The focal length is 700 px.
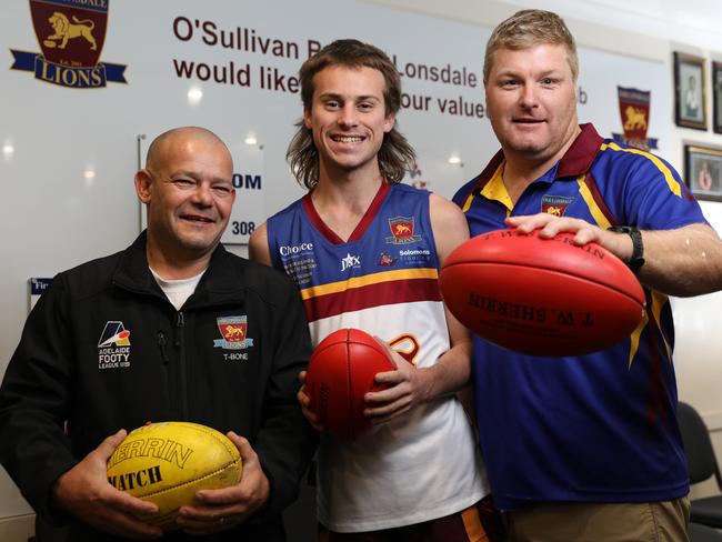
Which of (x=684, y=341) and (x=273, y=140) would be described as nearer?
(x=273, y=140)

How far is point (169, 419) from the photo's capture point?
146 cm

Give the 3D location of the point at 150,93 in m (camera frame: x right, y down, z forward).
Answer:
(-0.81, -0.68, 2.68)

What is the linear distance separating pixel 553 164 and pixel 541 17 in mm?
356

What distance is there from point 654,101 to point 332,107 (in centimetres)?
301

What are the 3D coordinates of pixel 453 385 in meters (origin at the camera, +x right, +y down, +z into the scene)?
(0.21, 0.26, 1.60)

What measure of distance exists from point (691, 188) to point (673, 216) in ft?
10.2

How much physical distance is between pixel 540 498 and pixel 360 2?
7.88 ft

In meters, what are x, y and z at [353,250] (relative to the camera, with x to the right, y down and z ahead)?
(-0.02, -0.05, 1.68)

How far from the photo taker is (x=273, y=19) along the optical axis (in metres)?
2.95

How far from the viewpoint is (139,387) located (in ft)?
4.82

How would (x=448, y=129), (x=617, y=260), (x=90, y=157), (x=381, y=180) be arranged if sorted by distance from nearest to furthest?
(x=617, y=260) → (x=381, y=180) → (x=90, y=157) → (x=448, y=129)

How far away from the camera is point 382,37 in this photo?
3.22 meters

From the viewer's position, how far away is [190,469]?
4.20 ft

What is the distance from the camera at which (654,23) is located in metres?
4.18

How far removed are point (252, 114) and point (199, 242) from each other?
1467mm

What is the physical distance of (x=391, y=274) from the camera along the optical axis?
5.43ft

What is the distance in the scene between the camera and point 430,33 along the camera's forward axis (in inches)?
132

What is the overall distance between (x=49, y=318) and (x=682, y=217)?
1334 millimetres

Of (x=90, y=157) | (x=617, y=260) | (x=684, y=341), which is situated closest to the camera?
(x=617, y=260)

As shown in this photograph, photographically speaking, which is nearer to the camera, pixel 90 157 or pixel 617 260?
pixel 617 260

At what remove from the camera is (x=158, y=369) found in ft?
4.85

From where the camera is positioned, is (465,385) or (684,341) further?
(684,341)
